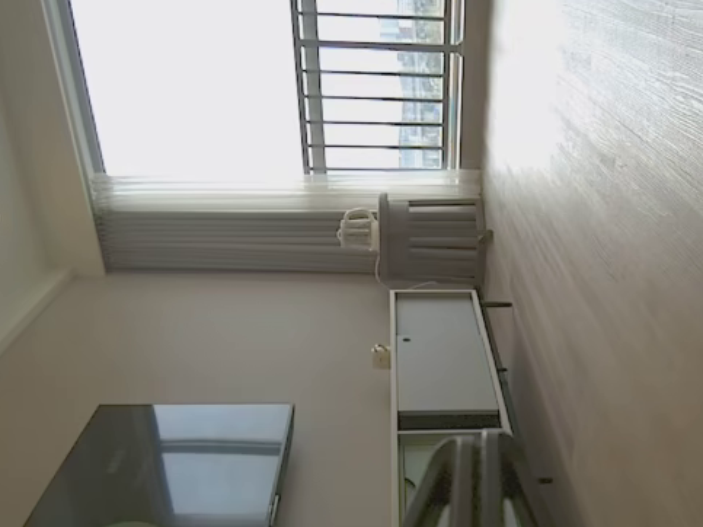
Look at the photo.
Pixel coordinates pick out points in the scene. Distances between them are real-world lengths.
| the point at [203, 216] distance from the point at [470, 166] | 1.47 m |
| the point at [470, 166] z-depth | 3.90 m |
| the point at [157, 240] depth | 4.20 m |
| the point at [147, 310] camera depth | 3.82 m |
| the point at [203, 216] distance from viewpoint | 4.09 m |
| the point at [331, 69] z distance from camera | 4.01 m |
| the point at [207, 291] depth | 3.95 m |
